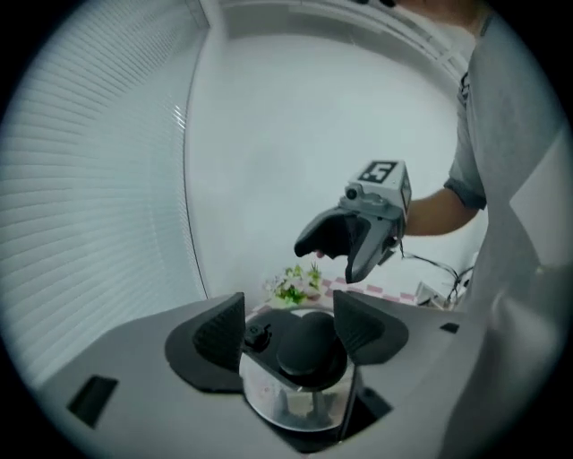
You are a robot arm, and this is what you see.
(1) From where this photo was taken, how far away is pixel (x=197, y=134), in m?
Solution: approximately 0.485 m
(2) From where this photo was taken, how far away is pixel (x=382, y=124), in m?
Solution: approximately 0.636 m
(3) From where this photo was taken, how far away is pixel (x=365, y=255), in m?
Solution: approximately 0.122 m
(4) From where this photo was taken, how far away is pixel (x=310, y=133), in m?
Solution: approximately 0.687 m
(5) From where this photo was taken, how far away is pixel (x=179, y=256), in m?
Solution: approximately 0.423 m
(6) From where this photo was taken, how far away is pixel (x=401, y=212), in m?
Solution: approximately 0.139 m
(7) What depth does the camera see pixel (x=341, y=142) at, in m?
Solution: approximately 0.687 m
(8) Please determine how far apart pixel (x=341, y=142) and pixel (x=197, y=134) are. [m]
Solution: approximately 0.764 m
